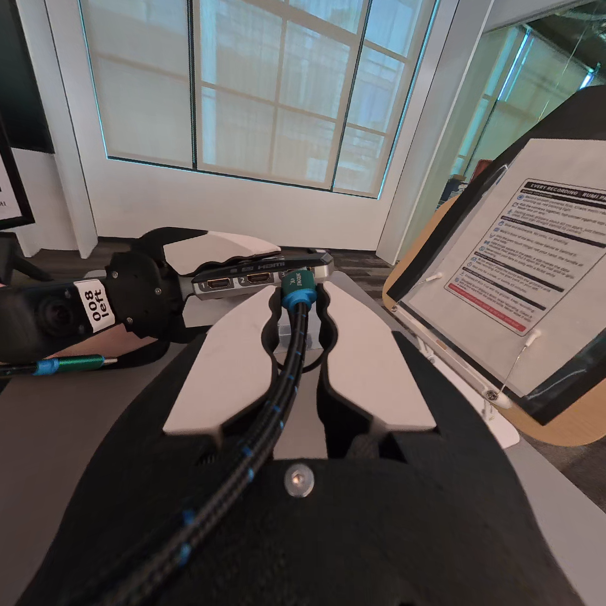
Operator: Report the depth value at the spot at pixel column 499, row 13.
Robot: approximately 7.6 ft
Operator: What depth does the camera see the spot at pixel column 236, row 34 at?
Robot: approximately 7.1 ft
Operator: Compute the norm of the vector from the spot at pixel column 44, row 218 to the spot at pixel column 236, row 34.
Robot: approximately 7.3 ft
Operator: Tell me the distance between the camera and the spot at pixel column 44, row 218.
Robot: approximately 6.8 ft
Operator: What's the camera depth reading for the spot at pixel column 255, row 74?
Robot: approximately 7.7 ft
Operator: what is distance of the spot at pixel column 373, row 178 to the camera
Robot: approximately 10.7 ft
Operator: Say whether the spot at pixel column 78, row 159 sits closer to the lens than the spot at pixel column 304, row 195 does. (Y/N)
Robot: Y
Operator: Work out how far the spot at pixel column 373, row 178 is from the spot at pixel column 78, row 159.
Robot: approximately 9.9 ft
